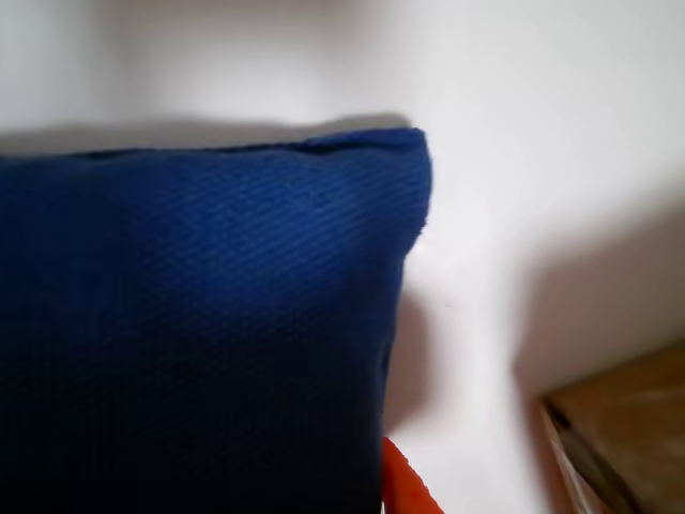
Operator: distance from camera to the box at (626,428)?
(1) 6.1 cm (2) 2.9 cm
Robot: (1) 6.1 cm
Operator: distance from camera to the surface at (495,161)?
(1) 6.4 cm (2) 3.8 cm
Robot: (1) 6.4 cm
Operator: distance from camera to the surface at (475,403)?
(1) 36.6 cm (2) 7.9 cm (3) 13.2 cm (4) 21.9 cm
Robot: (2) 7.9 cm
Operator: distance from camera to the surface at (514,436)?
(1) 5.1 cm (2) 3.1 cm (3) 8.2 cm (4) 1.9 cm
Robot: (3) 8.2 cm
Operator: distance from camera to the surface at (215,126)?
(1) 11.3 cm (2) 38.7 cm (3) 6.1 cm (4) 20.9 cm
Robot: (3) 6.1 cm
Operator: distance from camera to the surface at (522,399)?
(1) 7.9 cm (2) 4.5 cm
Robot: (1) 7.9 cm
